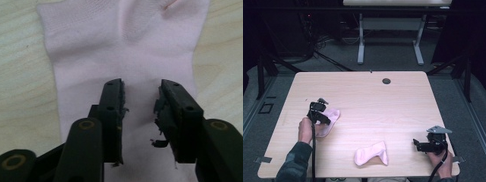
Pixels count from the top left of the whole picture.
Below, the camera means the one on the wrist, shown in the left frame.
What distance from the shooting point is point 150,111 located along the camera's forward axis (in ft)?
0.364

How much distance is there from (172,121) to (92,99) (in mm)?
50

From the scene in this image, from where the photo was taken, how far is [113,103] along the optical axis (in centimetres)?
7.6

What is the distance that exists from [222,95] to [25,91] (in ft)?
0.384

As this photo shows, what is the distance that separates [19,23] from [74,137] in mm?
82

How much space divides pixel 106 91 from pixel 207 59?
0.231 ft

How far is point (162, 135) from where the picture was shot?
0.376 ft

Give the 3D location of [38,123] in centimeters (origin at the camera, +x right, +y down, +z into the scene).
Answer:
(-4.7, 1.8, 11.0)

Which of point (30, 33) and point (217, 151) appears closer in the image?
point (217, 151)

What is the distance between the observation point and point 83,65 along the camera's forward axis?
0.110m

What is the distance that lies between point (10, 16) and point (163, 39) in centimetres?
8.9

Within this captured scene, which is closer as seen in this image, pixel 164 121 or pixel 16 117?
pixel 164 121

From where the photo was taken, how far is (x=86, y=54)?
0.361ft

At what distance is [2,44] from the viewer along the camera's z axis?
10.8 centimetres

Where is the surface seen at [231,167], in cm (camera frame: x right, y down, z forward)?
(3.0, 2.1, 5.1)

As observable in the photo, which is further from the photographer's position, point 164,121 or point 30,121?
point 30,121

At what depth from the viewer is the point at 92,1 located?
0.359 ft

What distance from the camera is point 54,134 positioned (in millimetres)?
110

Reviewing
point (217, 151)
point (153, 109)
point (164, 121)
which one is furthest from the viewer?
point (153, 109)

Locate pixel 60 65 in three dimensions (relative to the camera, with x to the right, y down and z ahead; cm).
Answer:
(-3.5, -1.5, 10.9)

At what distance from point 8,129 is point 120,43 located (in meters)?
0.080

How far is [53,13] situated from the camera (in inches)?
4.25

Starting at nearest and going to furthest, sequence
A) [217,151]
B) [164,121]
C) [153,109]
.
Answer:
[217,151], [164,121], [153,109]
